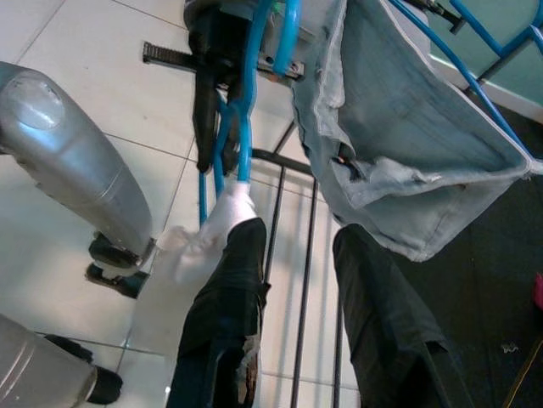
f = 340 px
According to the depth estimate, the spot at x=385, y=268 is 3.1 inches from the camera.
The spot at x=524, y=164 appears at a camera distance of 11.9 inches.
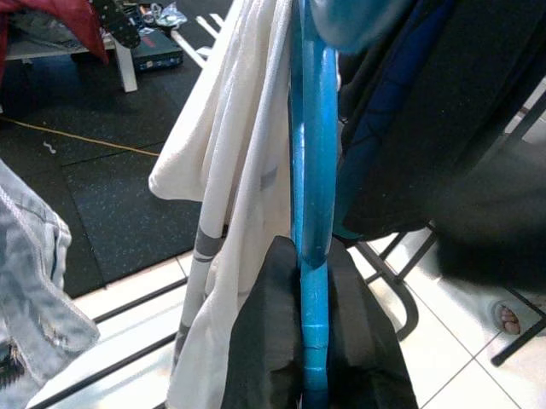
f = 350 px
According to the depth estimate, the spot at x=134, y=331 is 28.9 inches from the camera.
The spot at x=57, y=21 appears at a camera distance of 37.1 inches.
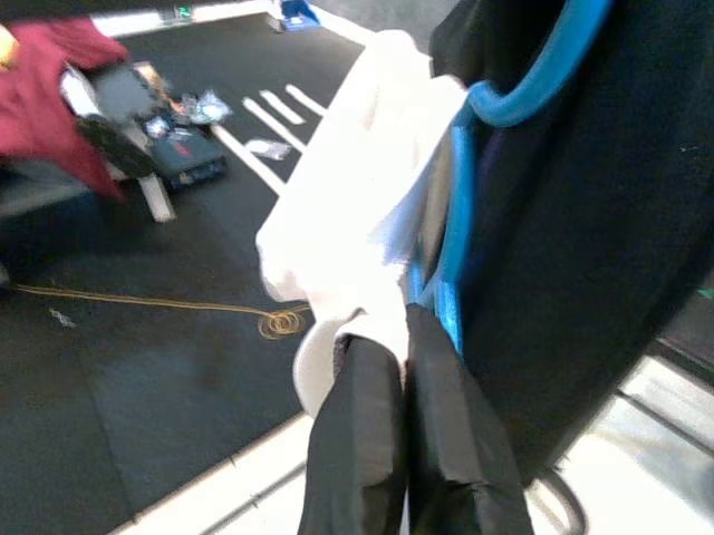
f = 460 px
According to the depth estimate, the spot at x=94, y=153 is 35.1 inches from the camera.
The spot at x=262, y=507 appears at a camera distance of 30.1 inches.
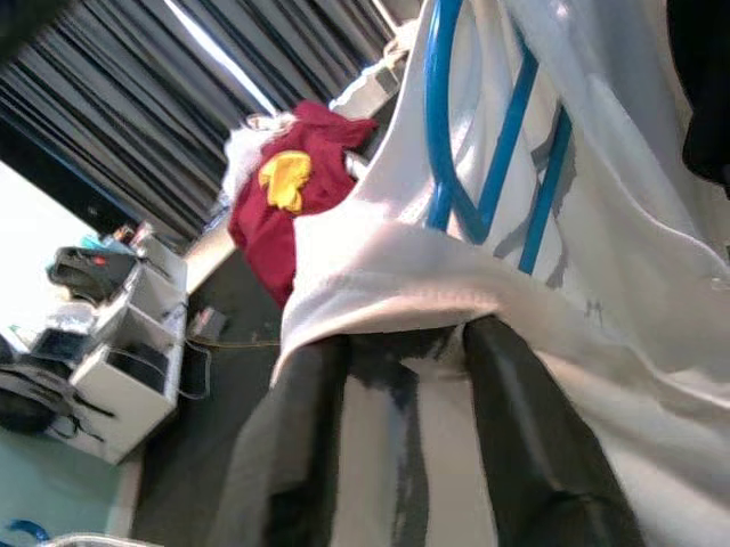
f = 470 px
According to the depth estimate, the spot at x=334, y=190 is 42.7 inches from the camera.
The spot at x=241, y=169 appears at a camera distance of 59.4 inches.
